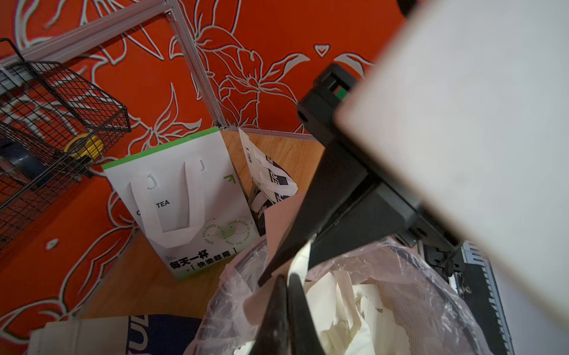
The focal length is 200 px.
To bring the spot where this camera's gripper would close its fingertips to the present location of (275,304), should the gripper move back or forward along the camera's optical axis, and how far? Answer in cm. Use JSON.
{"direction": "back", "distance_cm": 2.2}

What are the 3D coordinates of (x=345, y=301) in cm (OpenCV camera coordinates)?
(6.8, 14.3, 23.5)

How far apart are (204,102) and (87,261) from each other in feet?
1.869

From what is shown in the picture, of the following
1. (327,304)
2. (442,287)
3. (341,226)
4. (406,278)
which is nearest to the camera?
(341,226)

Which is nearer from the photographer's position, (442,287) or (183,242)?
(442,287)

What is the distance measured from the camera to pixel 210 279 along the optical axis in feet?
1.510

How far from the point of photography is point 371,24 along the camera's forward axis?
1.621 ft

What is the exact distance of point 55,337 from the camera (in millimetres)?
201

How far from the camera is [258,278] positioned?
23.0 cm

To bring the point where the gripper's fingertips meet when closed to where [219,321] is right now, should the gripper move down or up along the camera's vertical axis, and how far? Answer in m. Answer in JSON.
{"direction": "down", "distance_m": 0.084}

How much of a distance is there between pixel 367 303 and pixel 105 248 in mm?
624

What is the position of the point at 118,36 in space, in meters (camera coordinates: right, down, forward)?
(-0.405, -0.303, 0.474)

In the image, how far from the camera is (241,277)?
208 mm

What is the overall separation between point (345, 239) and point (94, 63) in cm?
62.5

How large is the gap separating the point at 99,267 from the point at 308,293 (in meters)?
0.569

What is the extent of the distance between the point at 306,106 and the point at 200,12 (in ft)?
2.259

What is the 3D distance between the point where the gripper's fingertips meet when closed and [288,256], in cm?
1.2

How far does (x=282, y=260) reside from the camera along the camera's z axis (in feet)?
0.325

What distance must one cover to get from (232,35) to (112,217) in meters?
0.583

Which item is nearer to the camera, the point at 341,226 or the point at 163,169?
the point at 341,226

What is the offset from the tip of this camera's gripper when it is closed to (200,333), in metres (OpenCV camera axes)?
(-0.080, 0.087, 0.085)

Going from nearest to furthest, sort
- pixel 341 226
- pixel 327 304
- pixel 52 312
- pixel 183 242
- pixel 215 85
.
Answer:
1. pixel 341 226
2. pixel 327 304
3. pixel 183 242
4. pixel 52 312
5. pixel 215 85

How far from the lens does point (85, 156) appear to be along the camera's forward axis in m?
0.330

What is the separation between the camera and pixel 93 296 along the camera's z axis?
472 mm

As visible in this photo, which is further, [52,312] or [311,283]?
[52,312]

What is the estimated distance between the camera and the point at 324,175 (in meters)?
0.092

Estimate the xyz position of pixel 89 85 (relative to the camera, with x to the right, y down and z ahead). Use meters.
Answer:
(-0.429, -0.176, 0.430)
